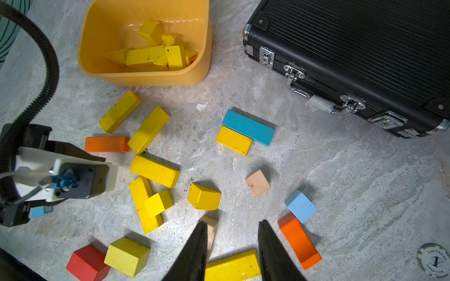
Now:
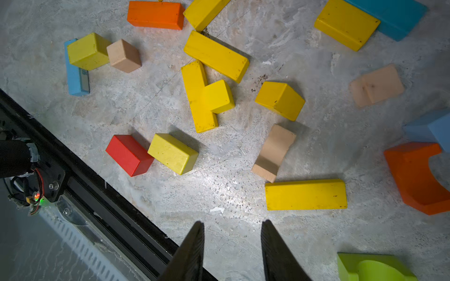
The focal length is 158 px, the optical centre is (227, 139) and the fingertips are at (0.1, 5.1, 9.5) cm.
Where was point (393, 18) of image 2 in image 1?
[258, 137]
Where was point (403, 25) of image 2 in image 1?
[264, 141]
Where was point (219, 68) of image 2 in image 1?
[157, 180]
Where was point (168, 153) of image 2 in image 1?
[121, 260]
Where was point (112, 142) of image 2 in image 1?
[72, 258]
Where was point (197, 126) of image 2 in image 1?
[145, 229]
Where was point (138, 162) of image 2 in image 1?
[96, 273]
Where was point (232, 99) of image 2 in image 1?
[170, 200]
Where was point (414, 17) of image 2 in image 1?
[268, 136]
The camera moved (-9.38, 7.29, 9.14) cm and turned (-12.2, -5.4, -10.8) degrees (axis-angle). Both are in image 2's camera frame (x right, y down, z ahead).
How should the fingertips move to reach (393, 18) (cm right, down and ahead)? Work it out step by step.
Same point in image 1: (258, 137)
Lens distortion: small
Corrected for the turn = (258, 137) rotated by (12.2, 5.4, 10.8) degrees = (278, 110)
Shift in x = 278 − 393 = -115 px
Pixels from centre = 278 − 227 = 51 px
Depth = (focal length × move right − pixels from centre × move ahead) ÷ shift = (158 × (-9.38) − 51 × 9.14) ÷ (-115) = (-1482.04 − 466.14) ÷ (-115) = -1948.18 ÷ (-115) = 16.9 cm
Right of the camera ≈ 17.8 cm
Down from the camera ≈ -12.1 cm
Offset = (right, down, depth) − fingertips = (17.8, -12.1, 16.9) − (0.1, 5.1, 9.5) = (17.7, -17.2, 7.4) cm
Is that point where the fingertips would close? no
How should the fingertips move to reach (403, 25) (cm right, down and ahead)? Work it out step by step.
Same point in image 1: (264, 141)
Lens distortion: small
Corrected for the turn = (264, 141) rotated by (12.2, 5.4, 10.8) degrees = (283, 115)
Shift in x = 283 − 403 = -120 px
Pixels from centre = 283 − 227 = 56 px
Depth = (focal length × move right − pixels from centre × move ahead) ÷ shift = (158 × (-9.38) − 56 × 9.14) ÷ (-120) = (-1482.04 − 511.84) ÷ (-120) = -1993.88 ÷ (-120) = 16.6 cm
Right of the camera ≈ 18.5 cm
Down from the camera ≈ -11.2 cm
Offset = (right, down, depth) − fingertips = (18.5, -11.2, 16.6) − (0.1, 5.1, 9.5) = (18.4, -16.3, 7.1) cm
Is that point where the fingertips would close? no
